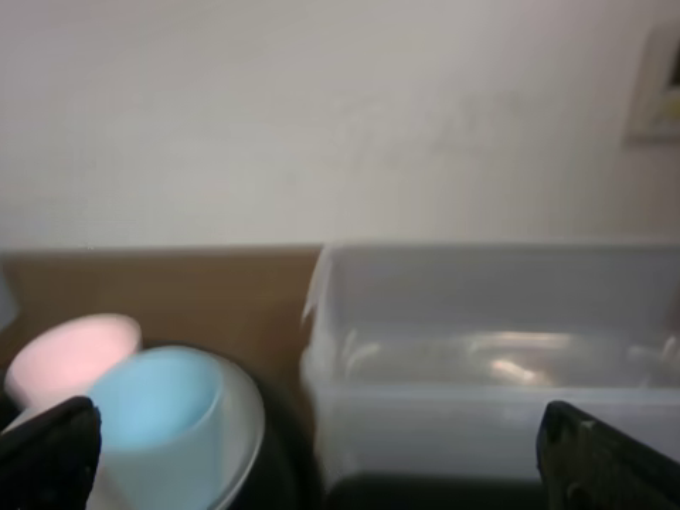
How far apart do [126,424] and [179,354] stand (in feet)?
0.165

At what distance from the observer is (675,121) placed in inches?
22.29

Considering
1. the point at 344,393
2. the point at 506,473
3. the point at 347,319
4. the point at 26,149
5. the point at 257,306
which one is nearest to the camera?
the point at 344,393

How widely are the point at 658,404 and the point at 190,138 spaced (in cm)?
54.2

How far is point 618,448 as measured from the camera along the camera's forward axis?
7.4 cm

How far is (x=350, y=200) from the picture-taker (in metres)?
0.616

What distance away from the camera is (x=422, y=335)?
0.432 meters

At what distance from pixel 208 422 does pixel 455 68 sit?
1.570 feet

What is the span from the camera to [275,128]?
0.575m

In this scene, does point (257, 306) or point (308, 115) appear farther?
point (308, 115)

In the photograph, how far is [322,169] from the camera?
1.961ft

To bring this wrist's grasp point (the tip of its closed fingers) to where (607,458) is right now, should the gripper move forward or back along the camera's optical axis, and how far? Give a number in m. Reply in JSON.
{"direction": "back", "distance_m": 0.020}

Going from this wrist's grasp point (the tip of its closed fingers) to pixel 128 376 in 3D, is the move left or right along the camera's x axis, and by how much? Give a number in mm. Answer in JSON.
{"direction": "left", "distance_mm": 123}

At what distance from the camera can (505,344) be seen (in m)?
0.426

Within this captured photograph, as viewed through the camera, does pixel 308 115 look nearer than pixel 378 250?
No

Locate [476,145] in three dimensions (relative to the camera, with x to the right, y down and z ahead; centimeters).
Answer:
(17.0, -13.7, 58.3)

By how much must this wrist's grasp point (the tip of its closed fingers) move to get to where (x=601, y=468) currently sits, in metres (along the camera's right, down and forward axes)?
(0.047, 0.000, -0.019)

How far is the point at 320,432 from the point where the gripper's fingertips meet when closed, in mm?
200

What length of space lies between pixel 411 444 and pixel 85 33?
22.53 inches

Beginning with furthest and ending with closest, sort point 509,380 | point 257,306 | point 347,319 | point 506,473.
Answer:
point 257,306 → point 347,319 → point 509,380 → point 506,473

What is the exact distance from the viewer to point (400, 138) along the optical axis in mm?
580

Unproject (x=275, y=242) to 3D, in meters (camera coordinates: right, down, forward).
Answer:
(-0.091, -0.017, 0.645)

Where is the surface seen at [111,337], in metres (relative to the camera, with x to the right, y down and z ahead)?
(-0.156, 0.057, 0.305)

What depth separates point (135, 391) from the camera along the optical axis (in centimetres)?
27.3

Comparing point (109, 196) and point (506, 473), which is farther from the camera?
point (109, 196)

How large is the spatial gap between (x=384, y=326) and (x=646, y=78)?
42.9cm

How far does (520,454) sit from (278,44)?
19.01 inches
